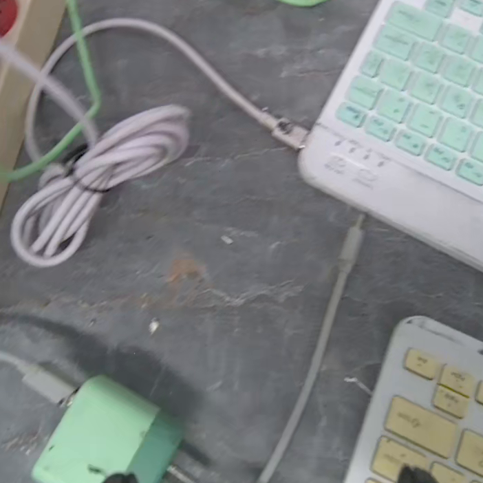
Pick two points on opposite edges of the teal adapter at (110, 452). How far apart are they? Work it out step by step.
Real span ≈ 4.6 cm
Opposite edges: (59, 423), (159, 481)
Span in the image = √((159 − 59)² + (481 − 423)²) = 116 px
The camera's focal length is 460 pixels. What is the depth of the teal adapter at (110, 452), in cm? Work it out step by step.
Distance = focal length × real span / span in the image = 460 × 4.6 / 116 = 18.2 cm
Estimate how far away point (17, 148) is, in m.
0.253
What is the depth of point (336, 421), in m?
0.208
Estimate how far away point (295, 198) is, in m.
0.238
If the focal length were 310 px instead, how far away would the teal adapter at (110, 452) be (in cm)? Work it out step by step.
Distance = focal length × real span / span in the image = 310 × 4.6 / 116 = 12.3 cm
